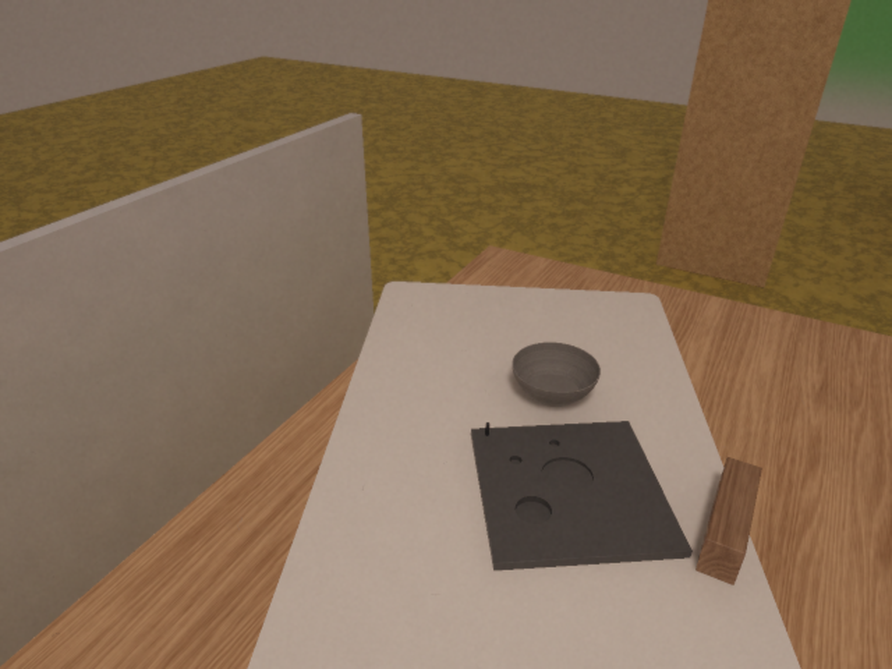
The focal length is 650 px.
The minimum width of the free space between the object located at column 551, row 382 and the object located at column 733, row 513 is 14 cm.
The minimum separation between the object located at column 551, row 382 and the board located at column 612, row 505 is 2 cm.
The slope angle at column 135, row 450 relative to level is 90°.
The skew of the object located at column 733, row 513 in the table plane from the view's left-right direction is 61°.
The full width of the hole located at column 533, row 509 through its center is 3 cm.
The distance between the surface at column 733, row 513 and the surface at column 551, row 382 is 24 cm.
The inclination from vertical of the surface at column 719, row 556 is 0°.
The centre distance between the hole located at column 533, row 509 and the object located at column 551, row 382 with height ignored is 17 cm.
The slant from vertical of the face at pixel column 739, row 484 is 90°.
